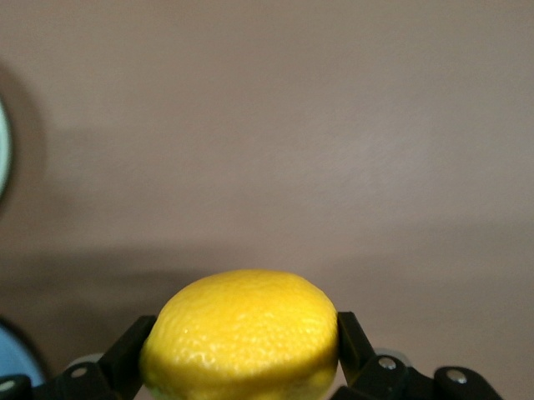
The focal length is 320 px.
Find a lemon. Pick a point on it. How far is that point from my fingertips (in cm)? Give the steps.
Where the fingertips would meet: at (247, 318), depth ~ 16.4 cm
Lemon: at (244, 333), depth ~ 11.8 cm
Forward = object depth - fingertip depth = 11.8 - 16.4 = -4.6 cm
Right of the fingertips ~ 0.2 cm
Down from the fingertips ~ -1.1 cm
Distance = sqrt(forward**2 + right**2 + down**2) = sqrt((-4.6)**2 + 0.2**2 + (-1.1)**2) = 4.7 cm
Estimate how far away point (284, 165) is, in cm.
27.9
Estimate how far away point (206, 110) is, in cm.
27.7
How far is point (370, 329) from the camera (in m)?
0.279
